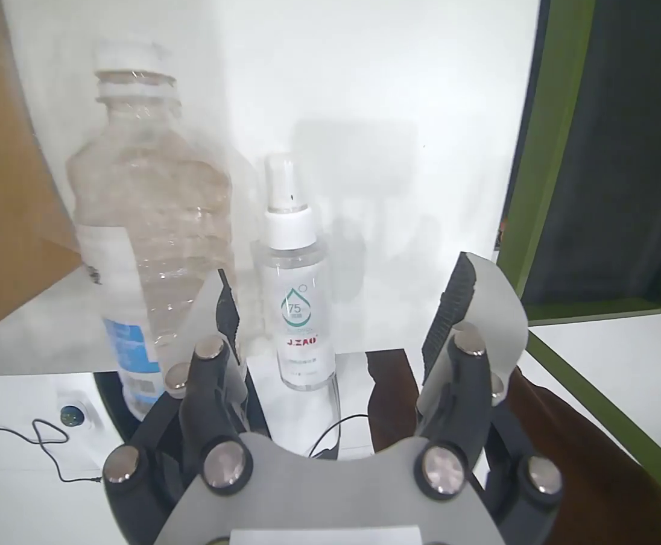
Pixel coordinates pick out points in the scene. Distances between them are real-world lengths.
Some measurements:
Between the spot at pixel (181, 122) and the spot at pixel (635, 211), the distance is 61.4 centimeters.
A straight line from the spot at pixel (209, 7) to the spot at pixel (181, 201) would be 9.3 centimeters long.
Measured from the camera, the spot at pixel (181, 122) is 14.9 centimeters away.
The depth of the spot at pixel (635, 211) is 40.7 centimeters.
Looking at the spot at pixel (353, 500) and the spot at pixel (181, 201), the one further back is the spot at pixel (181, 201).
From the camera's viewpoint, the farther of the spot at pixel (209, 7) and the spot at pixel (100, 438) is the spot at pixel (100, 438).
